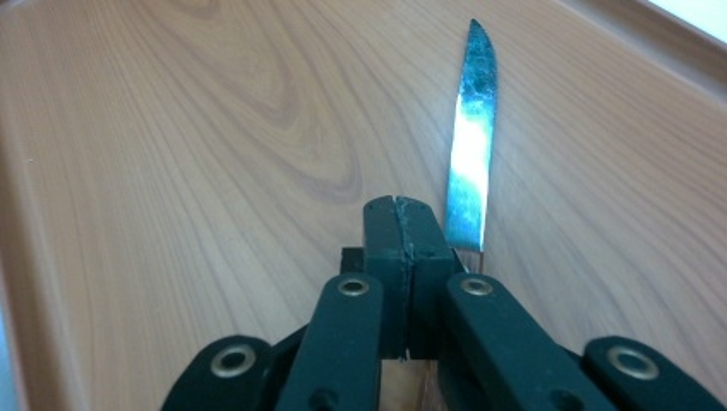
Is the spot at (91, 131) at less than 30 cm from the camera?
Yep
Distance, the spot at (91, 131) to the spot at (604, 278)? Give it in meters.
Estimated: 0.22 m.
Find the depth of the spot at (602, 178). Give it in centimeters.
I'd say 13 cm.
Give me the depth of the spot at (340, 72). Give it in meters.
Roughly 0.17 m from the viewpoint.
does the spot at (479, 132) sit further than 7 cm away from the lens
Yep
